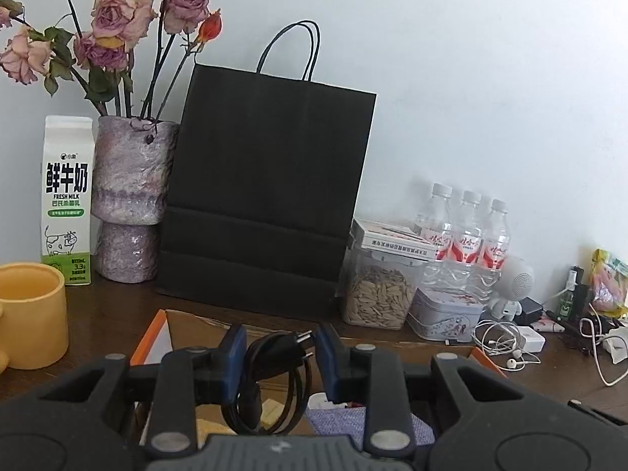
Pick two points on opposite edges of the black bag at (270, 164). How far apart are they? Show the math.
True size: about 24.8 cm
Edge pixels: (177, 145), (359, 182)
Size in pixels = sqrt((359 - 177)^2 + (182 - 145)^2) = 186 px
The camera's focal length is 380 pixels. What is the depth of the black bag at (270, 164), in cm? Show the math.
Distance from the camera = focal length * true size / size in pixels = 380 * 24.8 / 186 = 50.7 cm
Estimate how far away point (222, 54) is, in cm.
54.8
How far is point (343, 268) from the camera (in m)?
0.55
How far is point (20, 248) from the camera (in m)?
0.62
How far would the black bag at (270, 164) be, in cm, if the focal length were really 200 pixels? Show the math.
Distance from the camera = focal length * true size / size in pixels = 200 * 24.8 / 186 = 26.7 cm
